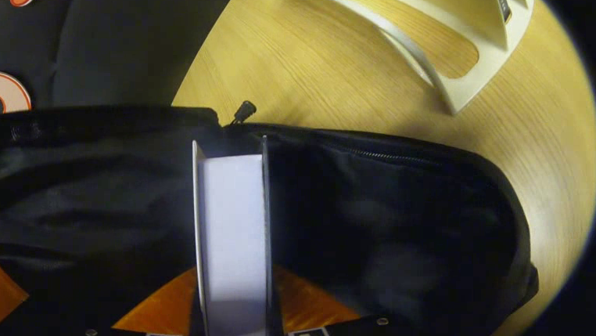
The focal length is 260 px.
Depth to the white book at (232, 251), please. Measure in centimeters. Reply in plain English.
The distance from the camera to the white book at (232, 251) is 11.8 centimeters.

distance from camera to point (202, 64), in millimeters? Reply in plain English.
The z-distance from the camera to point (202, 64) is 460 millimeters.

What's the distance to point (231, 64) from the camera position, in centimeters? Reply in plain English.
In camera coordinates, point (231, 64) has a depth of 38.9 centimeters.

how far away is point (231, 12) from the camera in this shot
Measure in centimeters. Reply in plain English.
Relative to the camera, point (231, 12) sits at a depth of 39.1 centimeters.

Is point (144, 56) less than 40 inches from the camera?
yes

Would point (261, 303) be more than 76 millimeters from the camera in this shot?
yes

